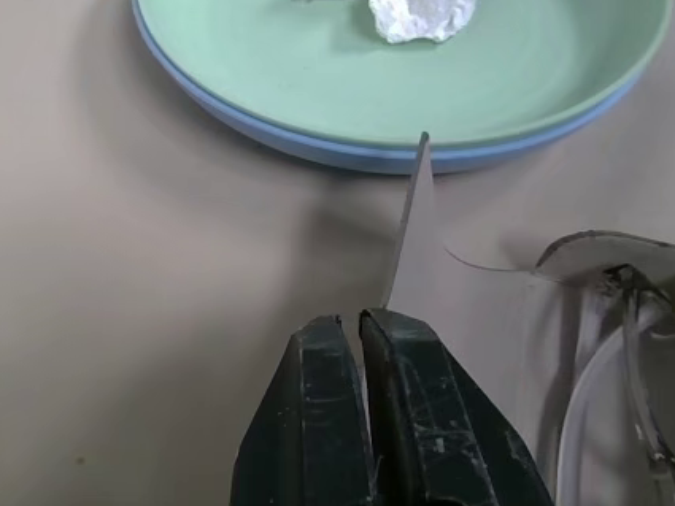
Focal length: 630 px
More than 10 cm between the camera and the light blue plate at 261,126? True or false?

true

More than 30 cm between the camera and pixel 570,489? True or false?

false

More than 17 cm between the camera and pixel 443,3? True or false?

true

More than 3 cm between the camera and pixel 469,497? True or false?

true

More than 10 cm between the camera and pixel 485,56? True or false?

true

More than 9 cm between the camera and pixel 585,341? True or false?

true

